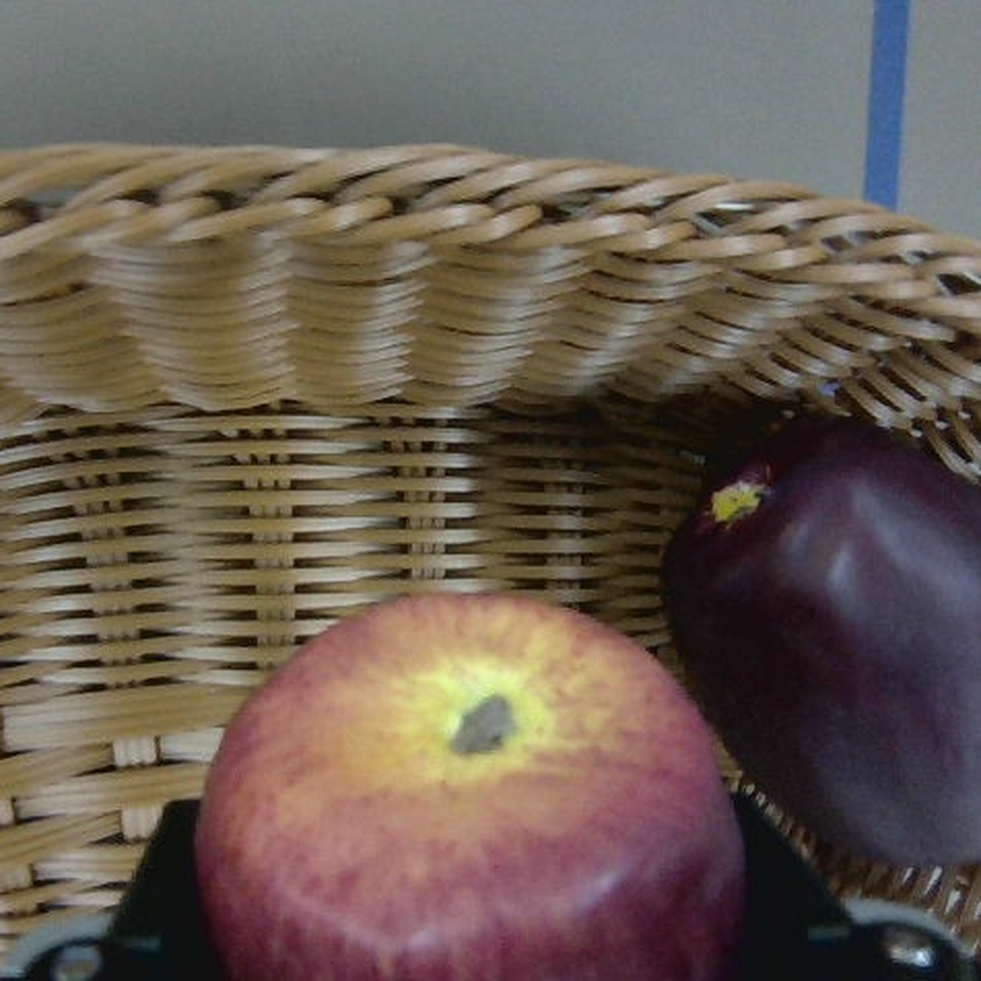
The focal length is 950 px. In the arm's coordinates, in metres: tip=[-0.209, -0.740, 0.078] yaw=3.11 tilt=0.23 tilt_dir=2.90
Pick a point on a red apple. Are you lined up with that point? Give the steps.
Red apple: pixel (468, 790)
Going straight down, the gripper lands at: (378, 707)
Offset right in the picture ≈ -0.007 m (measured parallel to the ground, though from here the point appears right of the landing spot)
Offset up in the picture ≈ 0.024 m (measured parallel to the ground, though from here the point appears below the landing spot)
Picture right, in the arm's axes = (cos(yaw), sin(yaw)) = (cos(3.11), sin(3.11)) = (-1.000, 0.032)
Picture up, in the arm's axes = (-sin(yaw), cos(yaw)) = (-0.032, -1.000)
Move = offset right · picture right + offset up · picture up = -0.007 · (-1.000, 0.032) + 0.024 · (-0.032, -1.000) = (0.006, -0.024) m
Goal = tip + move = (-0.209, -0.740) + (0.006, -0.024) = (-0.203, -0.764) m
Distance to move = √(0.006² + (-0.024)²) = 0.025 m
Lined up (within 0.02 m)? 0.025 ≥ 0.02, so no
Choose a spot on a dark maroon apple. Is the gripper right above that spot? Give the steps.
Dark maroon apple: pixel (854, 588)
Going straight down, the gripper lands at: (378, 707)
Offset right in the picture ≈ 0.082 m
Offset up in the picture ≈ 0.035 m
Picture right, in the arm's axes = (cos(yaw), sin(yaw)) = (cos(3.11), sin(3.11)) = (-1.000, 0.032)
Picture up, in the arm's axes = (-sin(yaw), cos(yaw)) = (-0.032, -1.000)
Move = offset right · picture right + offset up · picture up = 0.082 · (-1.000, 0.032) + 0.035 · (-0.032, -1.000) = (-0.083, -0.032) m
Goal = tip + move = (-0.209, -0.740) + (-0.083, -0.032) = (-0.292, -0.772) m
Distance to move = √((-0.083)² + (-0.032)²) = 0.089 m
Lined up (within 0.02 m)? 0.089 ≥ 0.02, so no
